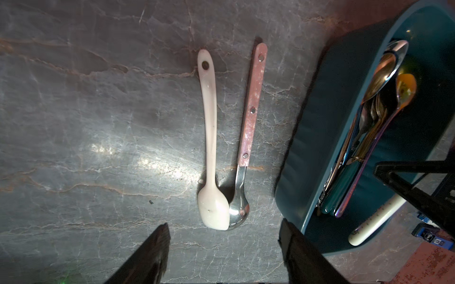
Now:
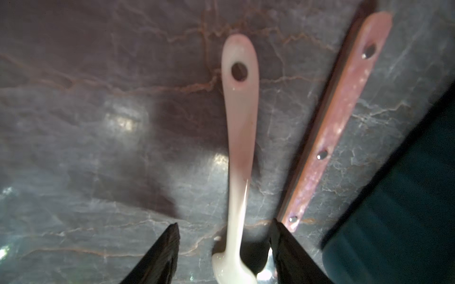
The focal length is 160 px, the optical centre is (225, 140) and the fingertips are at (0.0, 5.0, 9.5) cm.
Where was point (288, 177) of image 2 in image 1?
[240, 131]
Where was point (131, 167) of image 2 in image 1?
[150, 120]
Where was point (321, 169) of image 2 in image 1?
[254, 119]
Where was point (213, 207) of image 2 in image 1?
[197, 152]
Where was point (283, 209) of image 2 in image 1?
[239, 154]
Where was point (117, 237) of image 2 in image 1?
[133, 175]
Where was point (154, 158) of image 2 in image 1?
[162, 114]
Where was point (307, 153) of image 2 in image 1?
[245, 111]
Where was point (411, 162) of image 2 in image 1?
[303, 117]
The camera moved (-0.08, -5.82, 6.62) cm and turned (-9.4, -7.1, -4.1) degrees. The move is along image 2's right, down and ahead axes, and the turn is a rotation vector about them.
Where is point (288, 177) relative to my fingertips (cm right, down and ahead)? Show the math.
Match in image 1: (240, 131)
Lens distortion: small
Corrected for the turn = (240, 131) rotated by (9.4, 7.1, 4.1) degrees = (263, 106)
Parallax in y = 106 − 177 = -71 px
Pixels from centre = 106 − 140 = -34 px
Depth = (focal length × move down − pixels from centre × move ahead) ÷ parallax = (160 × (-5.82) − (-34) × 6.62) ÷ (-71) = (-931.2 − (-225.08)) ÷ (-71) = -706.12 ÷ (-71) = 9.9 cm
Right of the camera ≈ 3.9 cm
Down from the camera ≈ 2.1 cm
Offset = (right, down, depth) − fingertips = (3.9, 2.1, 9.9) − (0.0, 5.0, 9.5) = (3.9, -2.9, 0.4) cm
Between the fingers? no
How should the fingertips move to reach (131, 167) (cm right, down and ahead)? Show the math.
Match in image 1: (150, 120)
Lens distortion: small
Corrected for the turn = (150, 120) rotated by (9.4, 7.1, 4.1) degrees = (173, 90)
Parallax in y = 90 − 167 = -77 px
Pixels from centre = 90 − 140 = -50 px
Depth = (focal length × move down − pixels from centre × move ahead) ÷ parallax = (160 × (-5.82) − (-50) × 6.62) ÷ (-77) = (-931.2 − (-331)) ÷ (-77) = -600.2 ÷ (-77) = 7.8 cm
Right of the camera = (x − centre x) × depth ÷ focal length = (131 − 225) × 7.8 ÷ 160 = -4.6 cm
Down from the camera = (y − centre y) × depth ÷ focal length = (167 − 140) × 7.8 ÷ 160 = 1.3 cm
Offset = (right, down, depth) − fingertips = (-4.6, 1.3, 7.8) − (0.0, 5.0, 9.5) = (-4.6, -3.7, -1.7) cm
Between the fingers? no
